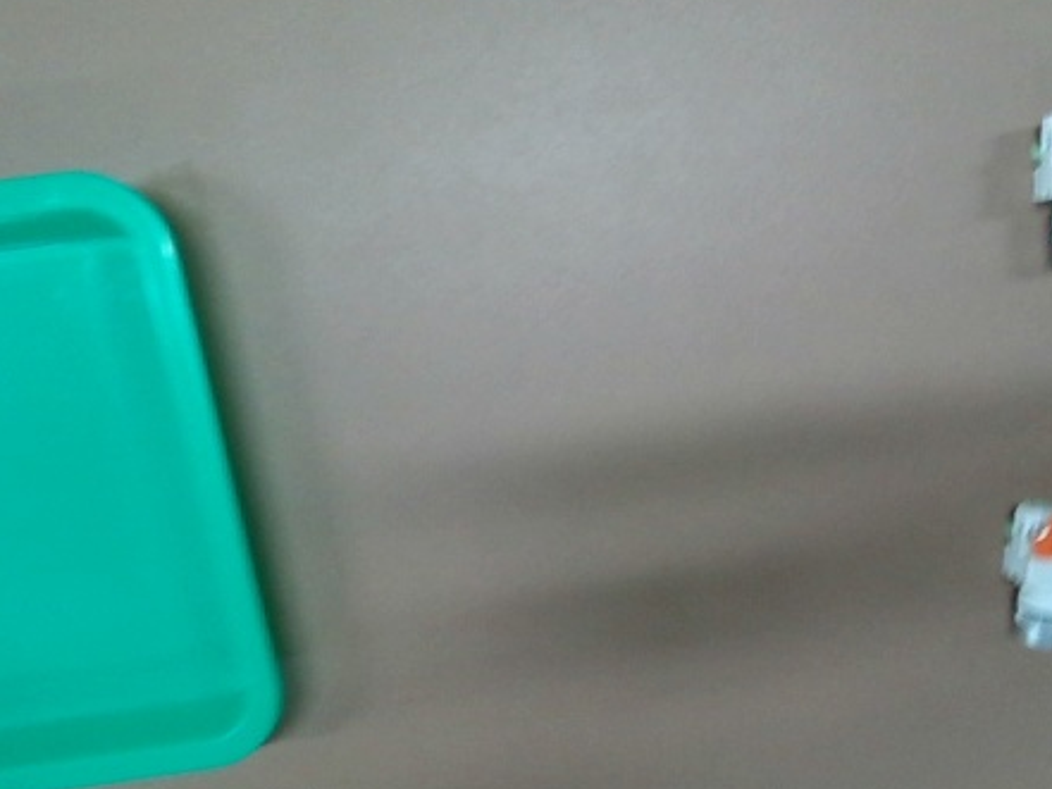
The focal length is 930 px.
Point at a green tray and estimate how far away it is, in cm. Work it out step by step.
Location: (77, 640)
Edges: (9, 179), (86, 784)
Size in pixels = sqrt((86 - 9)^2 + (784 - 179)^2) = 610 px
Real size: about 26.6 cm
Depth = focal length * real size / size in pixels = 930 * 26.6 / 610 = 40.6 cm
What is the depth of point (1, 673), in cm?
43.7
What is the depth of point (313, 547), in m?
0.43
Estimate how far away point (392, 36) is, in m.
0.39
